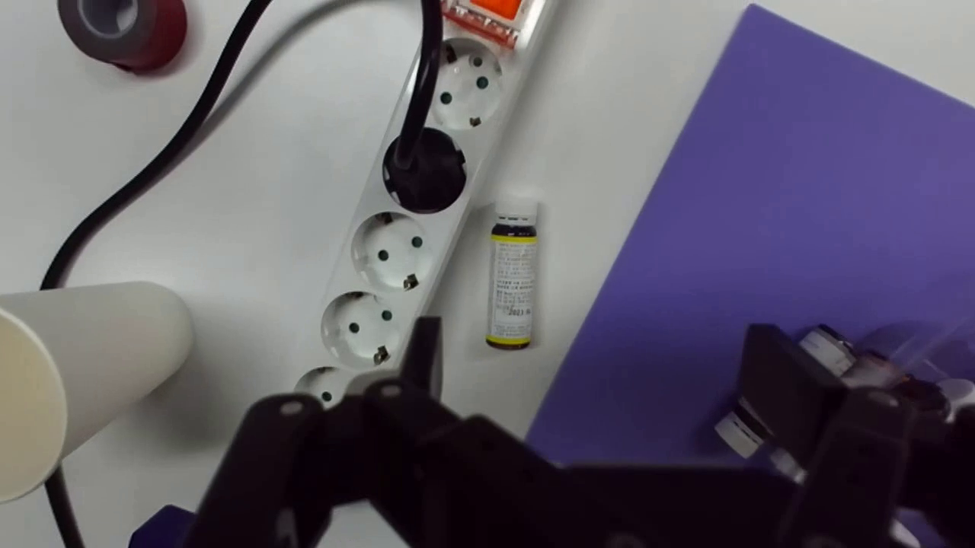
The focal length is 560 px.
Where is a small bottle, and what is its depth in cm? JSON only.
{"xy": [513, 285], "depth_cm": 28.5}
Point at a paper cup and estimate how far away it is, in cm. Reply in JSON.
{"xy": [100, 358], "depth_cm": 24.8}
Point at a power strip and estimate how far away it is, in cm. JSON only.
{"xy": [388, 251], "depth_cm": 28.9}
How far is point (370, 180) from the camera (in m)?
0.266
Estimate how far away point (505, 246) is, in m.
0.283
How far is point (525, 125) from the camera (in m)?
0.295
